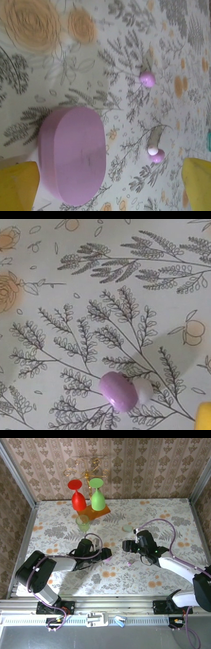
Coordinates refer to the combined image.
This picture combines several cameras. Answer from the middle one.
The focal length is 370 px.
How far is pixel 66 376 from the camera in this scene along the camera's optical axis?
0.697 feet

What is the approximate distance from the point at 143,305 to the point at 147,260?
0.027 meters

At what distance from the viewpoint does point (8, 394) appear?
217 mm

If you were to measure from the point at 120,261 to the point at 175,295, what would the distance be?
38mm

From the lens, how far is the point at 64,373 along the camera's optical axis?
213mm

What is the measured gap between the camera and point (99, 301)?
21.9cm

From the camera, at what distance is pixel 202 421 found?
9.8 centimetres

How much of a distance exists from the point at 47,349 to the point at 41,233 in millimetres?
77

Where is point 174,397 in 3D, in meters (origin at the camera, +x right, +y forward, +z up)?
(0.034, 0.199, -0.036)

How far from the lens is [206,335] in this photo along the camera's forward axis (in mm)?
202

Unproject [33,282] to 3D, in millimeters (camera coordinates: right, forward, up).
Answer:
(-46, 231, 27)

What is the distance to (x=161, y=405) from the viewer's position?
199 millimetres

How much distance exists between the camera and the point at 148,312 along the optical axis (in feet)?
0.693

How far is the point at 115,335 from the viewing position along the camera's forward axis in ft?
0.696

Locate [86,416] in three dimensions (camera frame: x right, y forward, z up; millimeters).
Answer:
(-11, 205, -49)
